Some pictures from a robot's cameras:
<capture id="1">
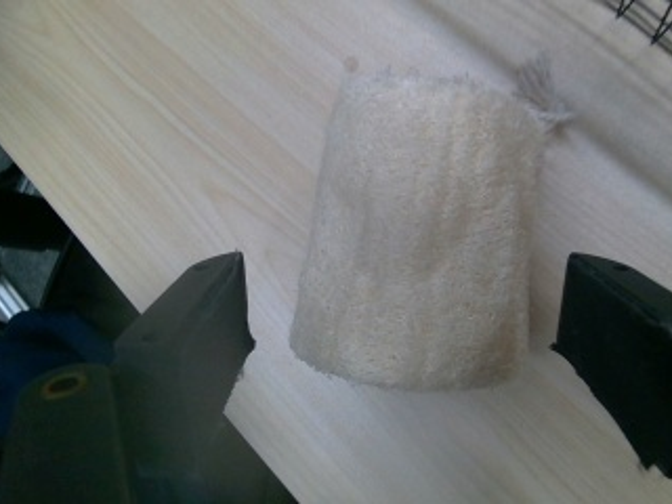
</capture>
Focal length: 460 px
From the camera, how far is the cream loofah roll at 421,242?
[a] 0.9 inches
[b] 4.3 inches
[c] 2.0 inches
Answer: b
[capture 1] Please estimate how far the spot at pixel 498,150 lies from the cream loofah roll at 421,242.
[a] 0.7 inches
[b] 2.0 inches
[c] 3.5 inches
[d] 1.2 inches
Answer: d
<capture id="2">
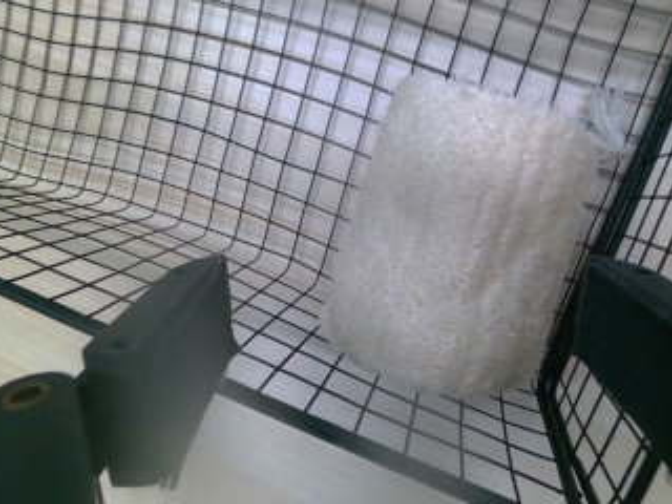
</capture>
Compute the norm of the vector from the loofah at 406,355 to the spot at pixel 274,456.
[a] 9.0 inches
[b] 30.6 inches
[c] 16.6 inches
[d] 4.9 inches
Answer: d
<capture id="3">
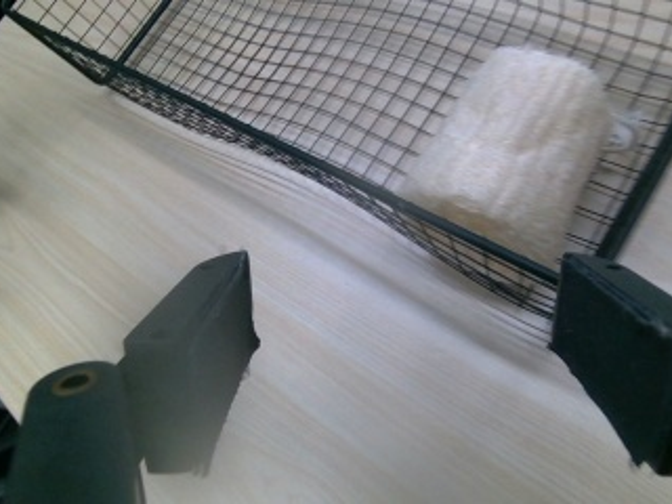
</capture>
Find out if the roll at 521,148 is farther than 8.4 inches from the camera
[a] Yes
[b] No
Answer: b
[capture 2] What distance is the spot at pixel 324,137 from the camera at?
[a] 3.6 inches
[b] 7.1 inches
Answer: b
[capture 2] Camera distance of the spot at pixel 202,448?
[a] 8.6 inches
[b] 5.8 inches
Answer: a
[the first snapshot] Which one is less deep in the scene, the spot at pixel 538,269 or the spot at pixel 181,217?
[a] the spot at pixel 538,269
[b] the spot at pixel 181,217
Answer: a
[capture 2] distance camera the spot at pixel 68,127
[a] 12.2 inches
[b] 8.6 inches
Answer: b
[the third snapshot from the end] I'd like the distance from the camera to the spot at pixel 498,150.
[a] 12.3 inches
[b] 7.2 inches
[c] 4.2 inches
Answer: c
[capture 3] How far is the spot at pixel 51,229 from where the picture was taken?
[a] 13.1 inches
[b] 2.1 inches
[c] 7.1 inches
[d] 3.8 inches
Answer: a
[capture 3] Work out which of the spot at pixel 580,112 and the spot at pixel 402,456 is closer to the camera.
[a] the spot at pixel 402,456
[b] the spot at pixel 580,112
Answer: b
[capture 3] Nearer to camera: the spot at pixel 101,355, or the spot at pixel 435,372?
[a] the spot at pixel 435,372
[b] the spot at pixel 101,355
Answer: a
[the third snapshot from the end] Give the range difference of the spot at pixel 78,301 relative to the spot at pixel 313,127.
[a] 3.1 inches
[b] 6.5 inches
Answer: b
